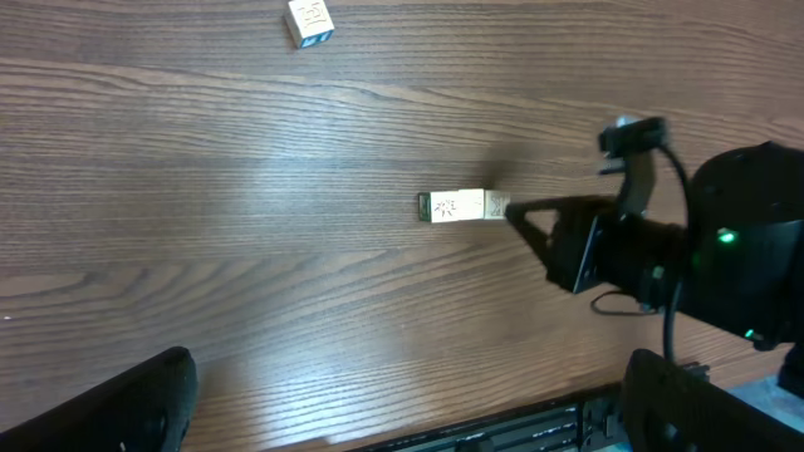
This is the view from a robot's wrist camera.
Right now, the block near x=308, y=19 is 32.6 cm from the gripper tips.
